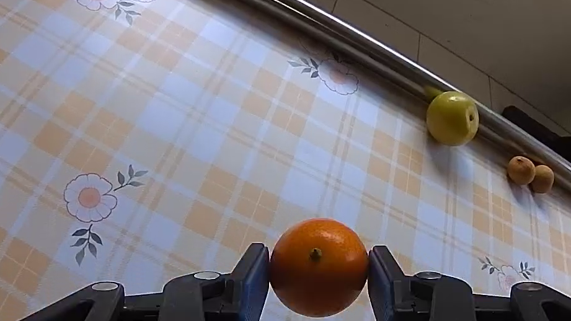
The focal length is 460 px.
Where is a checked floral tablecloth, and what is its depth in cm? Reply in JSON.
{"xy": [77, 99], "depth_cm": 26.8}
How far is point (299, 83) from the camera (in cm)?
36.8
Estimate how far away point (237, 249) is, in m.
0.266
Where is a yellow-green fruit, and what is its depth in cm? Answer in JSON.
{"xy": [452, 118], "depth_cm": 38.1}
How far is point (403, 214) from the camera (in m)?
0.339
